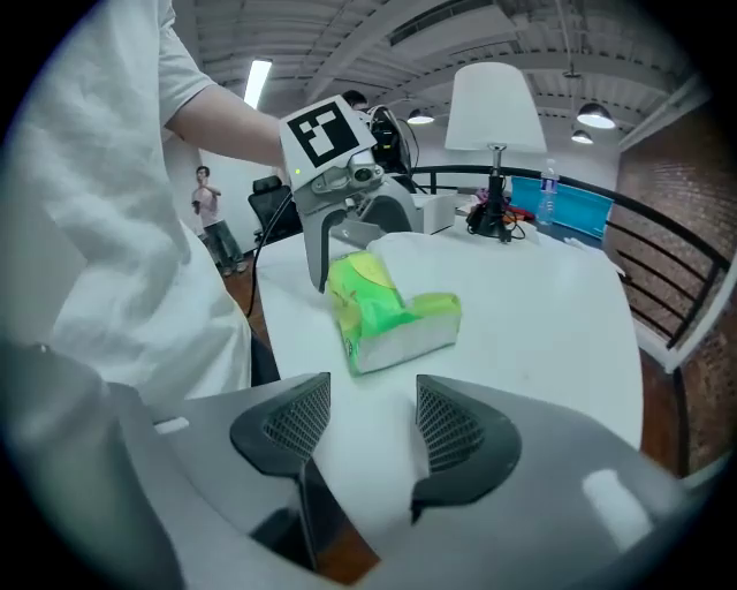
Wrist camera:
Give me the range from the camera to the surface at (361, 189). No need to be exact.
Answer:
177 millimeters.
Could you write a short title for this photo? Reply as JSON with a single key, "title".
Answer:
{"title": "Grippers at a White Table with a Crumpled Green Package"}
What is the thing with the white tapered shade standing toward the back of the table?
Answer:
It is a table lamp.
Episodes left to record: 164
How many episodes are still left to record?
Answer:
164 episodes
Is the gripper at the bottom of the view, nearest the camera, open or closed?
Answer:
It is open, with a clear gap between its two fingers.
